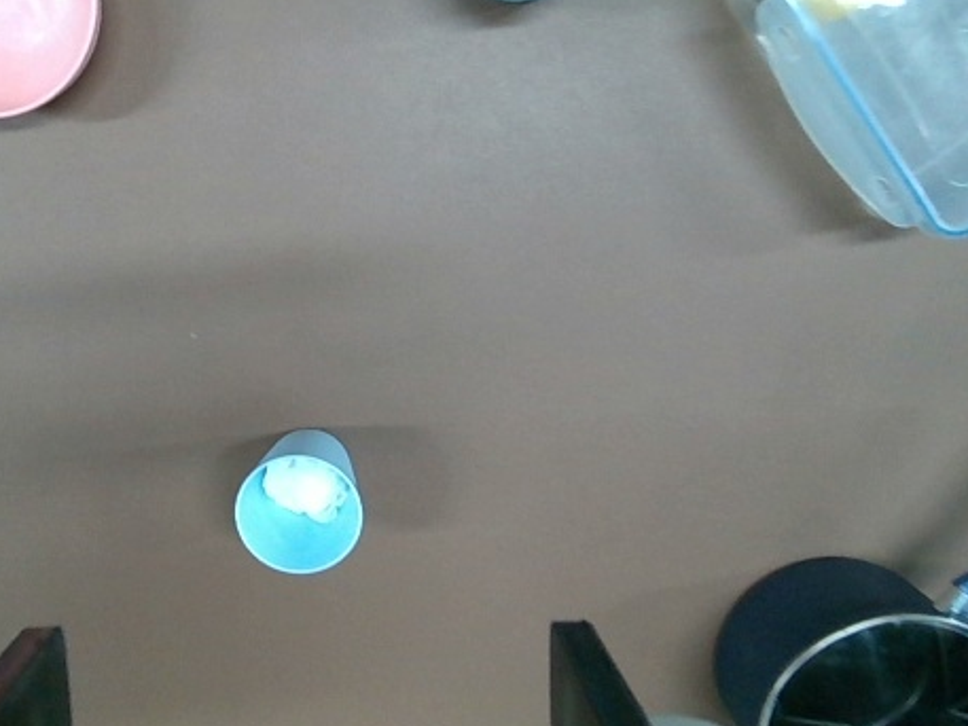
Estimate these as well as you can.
Looking at the gripper, is the cup seen at (301, 517) off to its left or its right? left
How much distance separates the camera from the cup seen at (301, 517) (inches)? 21.5
